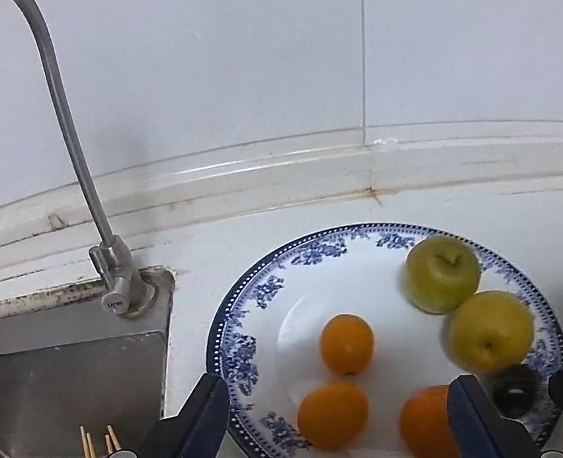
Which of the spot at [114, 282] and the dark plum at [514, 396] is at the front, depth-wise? The dark plum at [514, 396]
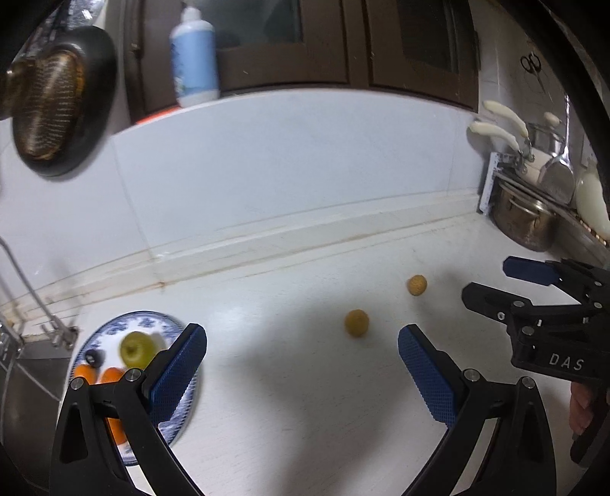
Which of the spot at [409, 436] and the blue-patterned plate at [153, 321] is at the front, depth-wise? The spot at [409, 436]
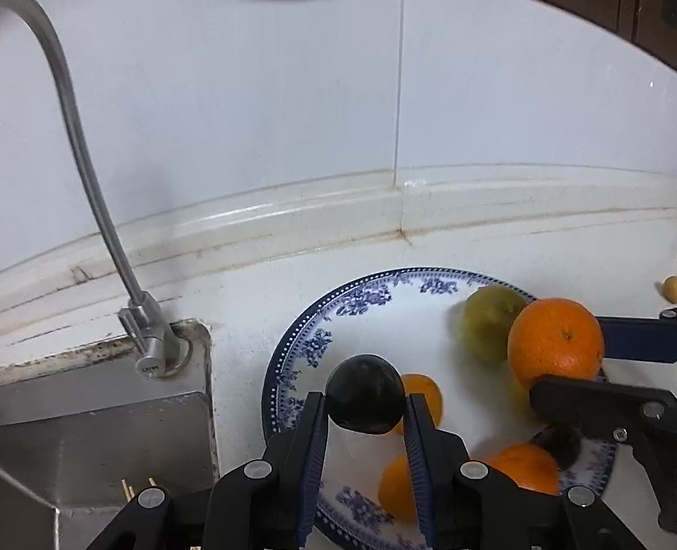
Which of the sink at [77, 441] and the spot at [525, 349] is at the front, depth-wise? The spot at [525, 349]
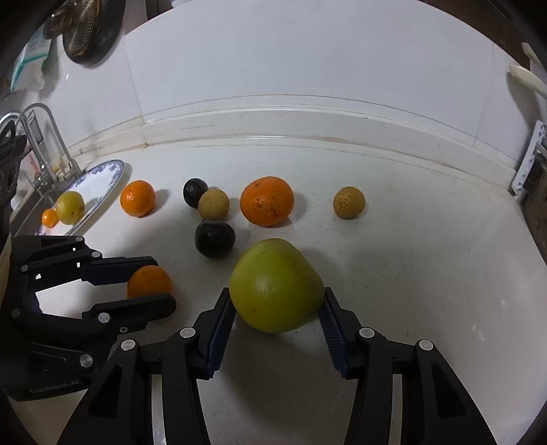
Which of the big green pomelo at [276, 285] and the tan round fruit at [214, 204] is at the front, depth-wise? The big green pomelo
